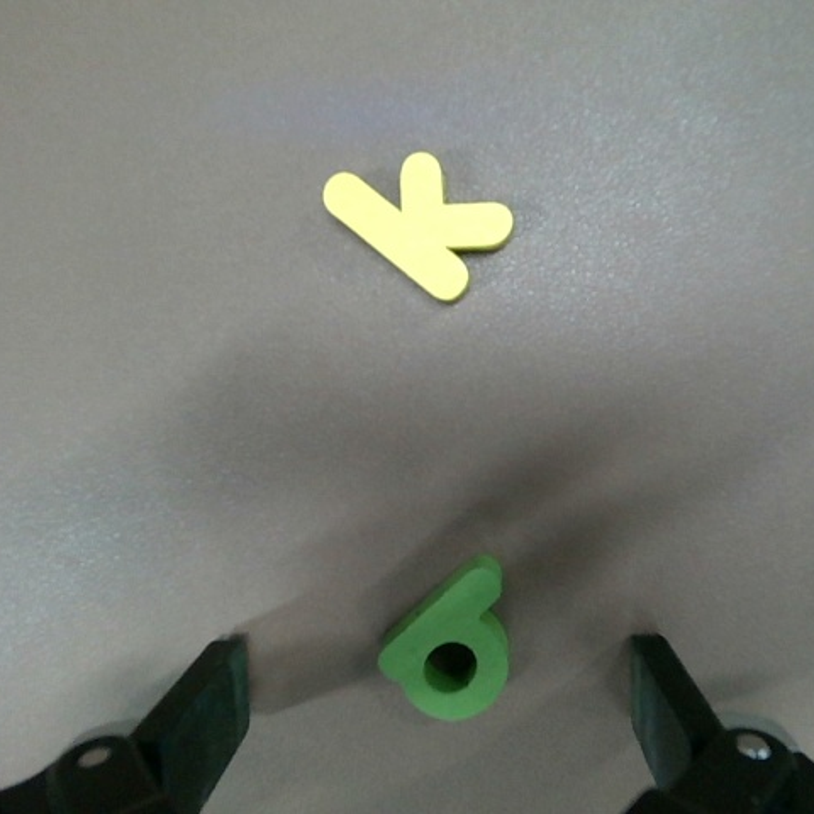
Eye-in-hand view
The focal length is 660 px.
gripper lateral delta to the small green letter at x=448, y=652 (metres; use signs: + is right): 0.003
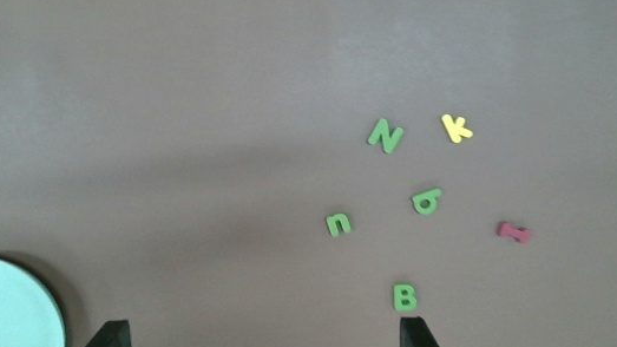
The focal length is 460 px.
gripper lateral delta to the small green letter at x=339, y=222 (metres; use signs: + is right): 0.064
